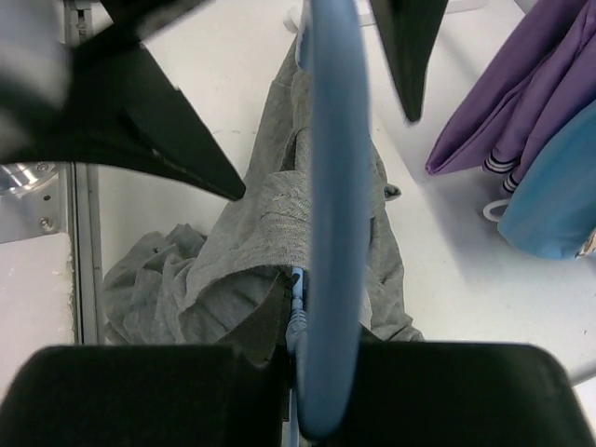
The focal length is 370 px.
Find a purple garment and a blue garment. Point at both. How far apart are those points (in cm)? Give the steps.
Purple garment: at (479, 121), depth ~ 33.2 cm
Blue garment: at (549, 218), depth ~ 28.4 cm
Gap across the image ~ 9.5 cm
Depth gap = 33.2 - 28.4 = 4.8 cm
Straight-line distance = sqrt(gap across the image**2 + depth gap**2) = sqrt(9.5**2 + 4.8**2) = 10.6 cm
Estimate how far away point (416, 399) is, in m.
0.031
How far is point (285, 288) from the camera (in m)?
0.127
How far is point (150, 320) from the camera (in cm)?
27.3
